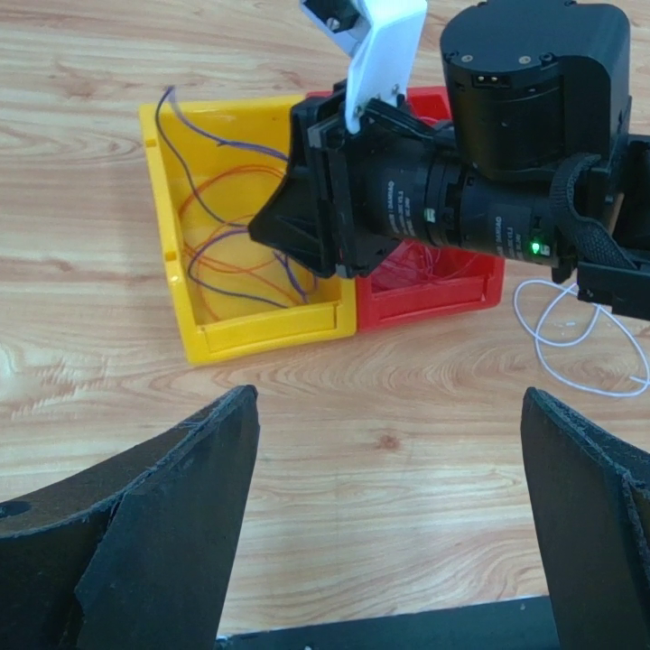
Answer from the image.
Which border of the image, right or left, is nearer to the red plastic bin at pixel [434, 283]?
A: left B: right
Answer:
B: right
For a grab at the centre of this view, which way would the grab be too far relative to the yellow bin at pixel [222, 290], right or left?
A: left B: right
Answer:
B: right
